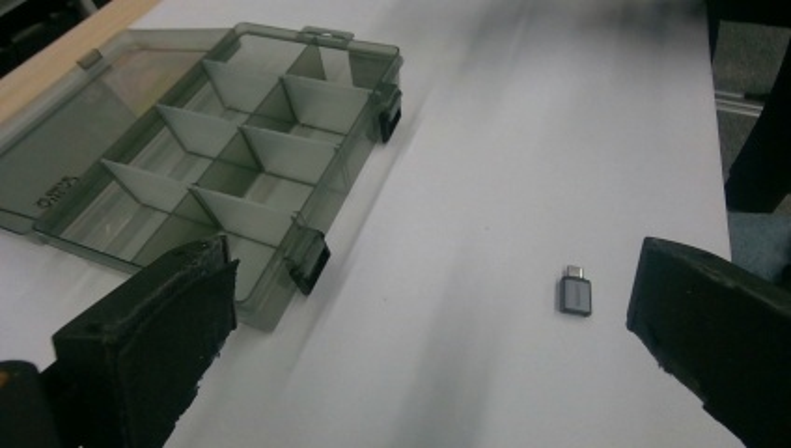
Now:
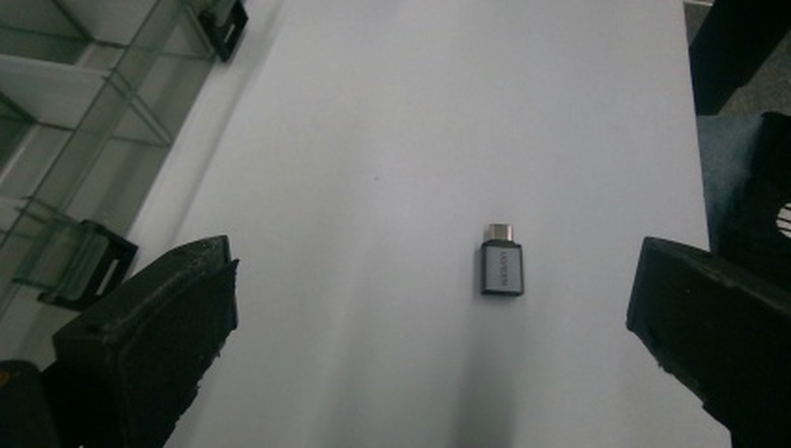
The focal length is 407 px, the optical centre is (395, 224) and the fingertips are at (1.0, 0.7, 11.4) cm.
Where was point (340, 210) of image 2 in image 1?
[460, 246]
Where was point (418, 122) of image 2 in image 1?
[516, 193]
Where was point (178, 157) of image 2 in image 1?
[351, 201]
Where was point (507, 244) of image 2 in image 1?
[580, 279]
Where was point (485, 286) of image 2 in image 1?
[564, 306]
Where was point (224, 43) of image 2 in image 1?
[388, 131]
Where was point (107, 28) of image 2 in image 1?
[311, 116]
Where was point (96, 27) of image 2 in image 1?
[302, 114]
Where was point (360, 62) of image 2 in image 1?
[476, 150]
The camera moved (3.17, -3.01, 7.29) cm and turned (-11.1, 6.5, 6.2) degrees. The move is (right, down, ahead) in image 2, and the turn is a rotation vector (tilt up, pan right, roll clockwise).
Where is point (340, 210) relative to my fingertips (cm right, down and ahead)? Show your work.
Same point in image 1: (460, 246)
Lens distortion: small
With the camera's turn undone = (460, 246) rotated by (11.1, -6.5, -6.2) degrees = (411, 162)
Disparity in x = 411 − 340 = 71 px
Pixels from centre = 411 − 395 = 16 px
Depth = (focal length × move right − pixels from centre × move ahead) ÷ disparity = (407 × 3.17 − 16 × 7.29) ÷ 71 = (1290.19 − 116.64) ÷ 71 = 1173.55 ÷ 71 = 16.5 cm
Right of the camera = (x − centre x) × depth ÷ focal length = (340 − 395) × 16.5 ÷ 407 = -2.2 cm
Down from the camera = (y − centre y) × depth ÷ focal length = (210 − 224) × 16.5 ÷ 407 = -0.6 cm
From the fingertips = (right, down, depth) − fingertips = (-2.2, -0.6, 16.5) − (1.0, 0.7, 11.4) = (-3.2, -1.3, 5.1) cm
Between the fingers? no
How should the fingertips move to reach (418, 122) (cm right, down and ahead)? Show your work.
Same point in image 1: (516, 193)
Lens distortion: small
With the camera's turn undone = (516, 193) rotated by (11.1, -6.5, -6.2) degrees = (462, 103)
Disparity in x = 462 − 418 = 44 px
Pixels from centre = 462 − 395 = 67 px
Depth = (focal length × move right − pixels from centre × move ahead) ÷ disparity = (407 × 3.17 − 67 × 7.29) ÷ 44 = (1290.19 − 488.43) ÷ 44 = 801.76 ÷ 44 = 18.2 cm
Right of the camera = (x − centre x) × depth ÷ focal length = (418 − 395) × 18.2 ÷ 407 = 1.0 cm
Down from the camera = (y − centre y) × depth ÷ focal length = (122 − 224) × 18.2 ÷ 407 = -4.6 cm
From the fingertips = (right, down, depth) − fingertips = (1.0, -4.6, 18.2) − (1.0, 0.7, 11.4) = (0.0, -5.3, 6.8) cm
Between the fingers? no
